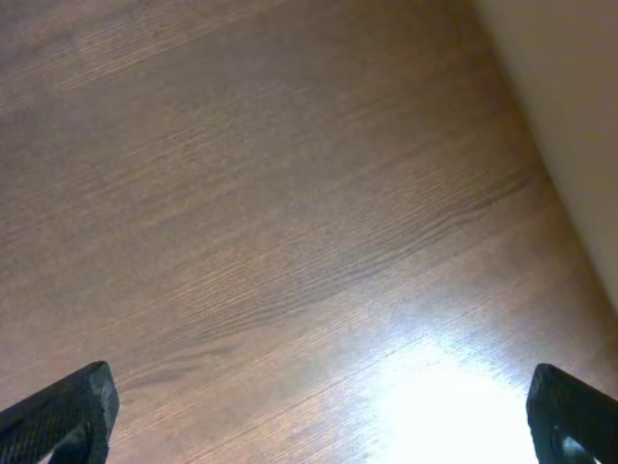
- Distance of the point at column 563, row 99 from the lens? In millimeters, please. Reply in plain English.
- The point at column 563, row 99 appears at a camera distance of 383 millimetres.
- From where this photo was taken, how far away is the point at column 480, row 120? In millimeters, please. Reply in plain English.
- The estimated depth of the point at column 480, row 120 from the camera is 427 millimetres.
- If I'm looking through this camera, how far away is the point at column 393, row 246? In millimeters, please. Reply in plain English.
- Measured from the camera, the point at column 393, row 246 is 411 millimetres away.
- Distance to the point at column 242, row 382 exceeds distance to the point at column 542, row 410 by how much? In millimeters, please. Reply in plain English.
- The extra depth of the point at column 242, row 382 over the point at column 542, row 410 is 302 millimetres.
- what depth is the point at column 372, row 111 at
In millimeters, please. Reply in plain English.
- In camera coordinates, the point at column 372, row 111 has a depth of 413 millimetres.
